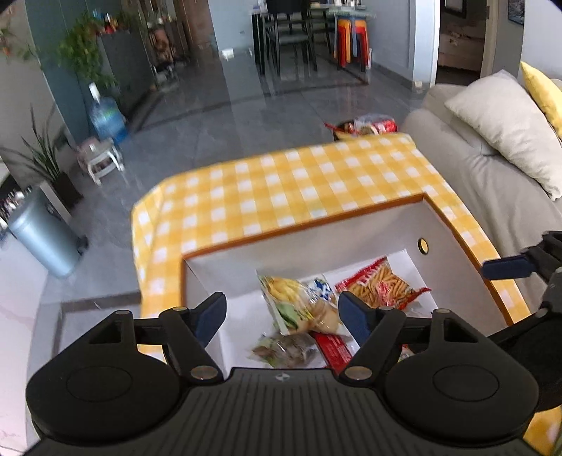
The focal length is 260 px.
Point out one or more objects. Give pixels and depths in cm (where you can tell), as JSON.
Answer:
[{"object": "brownish pack", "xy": [284, 351], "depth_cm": 25.9}, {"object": "yellow checked tablecloth", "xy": [281, 189], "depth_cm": 48.5}, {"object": "pale cushion", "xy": [501, 122]}, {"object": "grey sofa", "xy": [474, 176], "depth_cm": 52.0}]

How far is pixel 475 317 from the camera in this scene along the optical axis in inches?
8.65

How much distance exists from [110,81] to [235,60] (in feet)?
6.586

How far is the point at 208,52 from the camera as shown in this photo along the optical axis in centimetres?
380.9

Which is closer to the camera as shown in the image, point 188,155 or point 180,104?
point 188,155

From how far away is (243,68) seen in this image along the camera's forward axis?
2691 millimetres

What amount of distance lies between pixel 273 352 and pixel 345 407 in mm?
234

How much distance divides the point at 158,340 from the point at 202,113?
2.102 m

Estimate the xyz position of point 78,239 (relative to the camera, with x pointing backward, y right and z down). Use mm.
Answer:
(-1011, -1007, 21)

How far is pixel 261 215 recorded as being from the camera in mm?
447

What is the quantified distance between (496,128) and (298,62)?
2.729 meters

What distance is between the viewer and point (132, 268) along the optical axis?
0.917m

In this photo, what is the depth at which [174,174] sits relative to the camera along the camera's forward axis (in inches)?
52.08

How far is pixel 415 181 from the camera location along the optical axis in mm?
461

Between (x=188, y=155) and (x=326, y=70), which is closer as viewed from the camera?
(x=188, y=155)

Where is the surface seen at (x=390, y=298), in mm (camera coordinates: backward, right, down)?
(-268, 120, 70)

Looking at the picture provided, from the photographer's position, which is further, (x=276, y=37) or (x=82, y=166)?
(x=276, y=37)

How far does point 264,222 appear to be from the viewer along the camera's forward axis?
435mm
